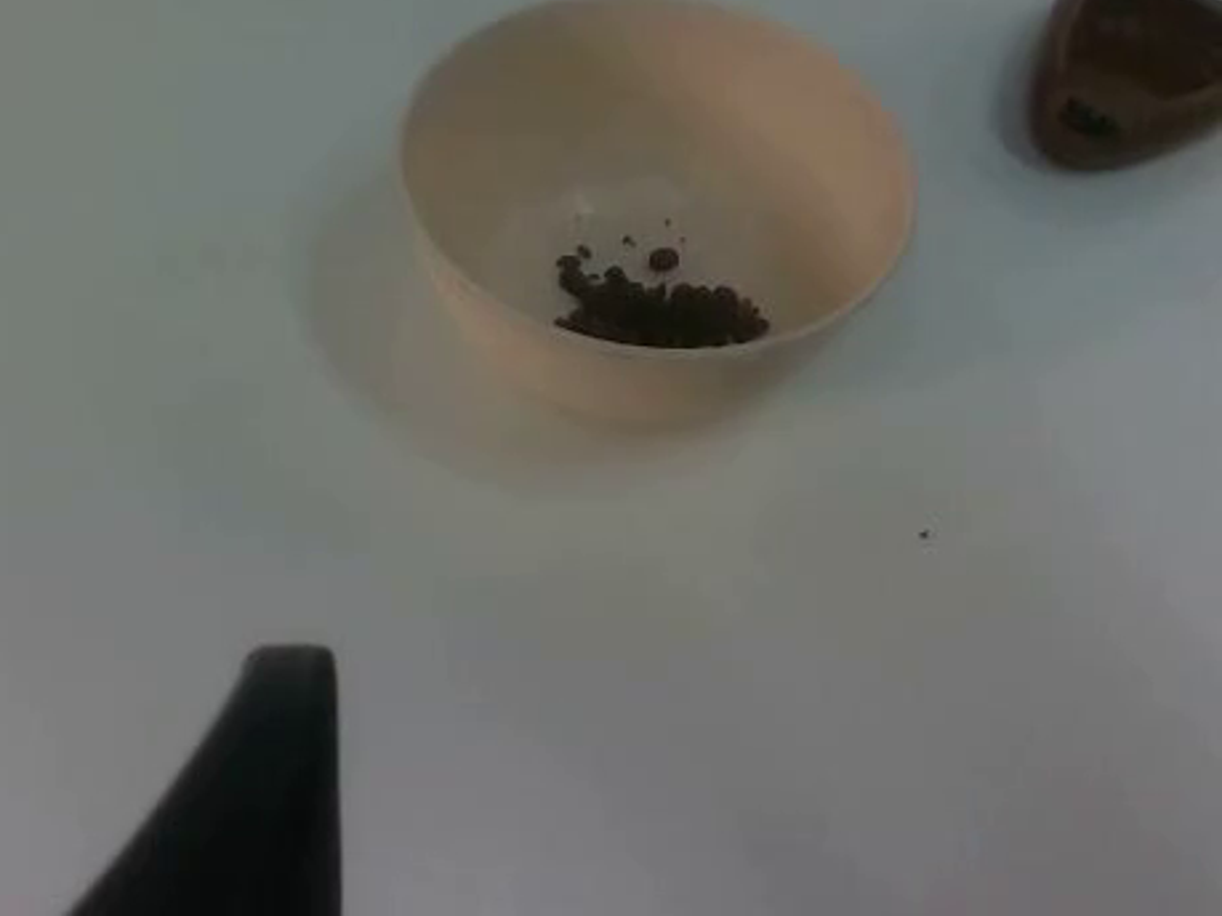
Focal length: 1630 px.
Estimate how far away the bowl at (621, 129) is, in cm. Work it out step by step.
Real size ≈ 14.1 cm
Edges: (457, 316), (840, 61)
Size in the image = √((840 − 457)² + (316 − 61)²) = 460 px
Distance from the camera = focal length × real size ÷ size in the image = 1630 × 14.1 ÷ 460 = 50.0 cm
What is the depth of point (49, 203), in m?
0.548
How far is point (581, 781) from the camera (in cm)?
41.6
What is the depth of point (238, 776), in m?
0.096
